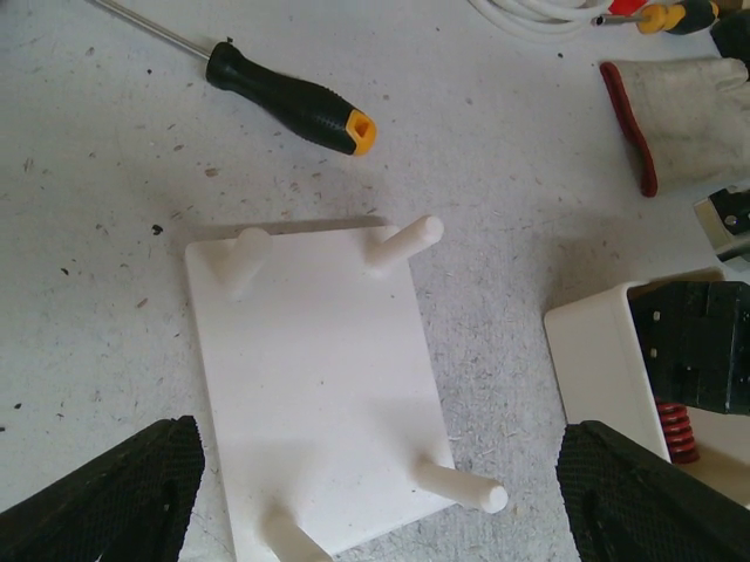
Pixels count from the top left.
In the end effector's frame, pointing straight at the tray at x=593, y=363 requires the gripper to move down.
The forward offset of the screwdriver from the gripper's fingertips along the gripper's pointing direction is 7.7 inches.
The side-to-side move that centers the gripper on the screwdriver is 2.0 inches to the left.
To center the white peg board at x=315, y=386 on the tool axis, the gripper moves 1.4 inches to the left and 2.9 inches down.
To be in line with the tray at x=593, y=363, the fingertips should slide 5.2 inches to the right.
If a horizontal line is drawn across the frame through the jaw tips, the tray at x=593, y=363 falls above it.
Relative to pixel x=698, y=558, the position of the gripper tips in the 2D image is higher.
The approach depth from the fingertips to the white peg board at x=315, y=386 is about 4.5 inches.
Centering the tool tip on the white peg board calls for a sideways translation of 1.4 inches to the left.
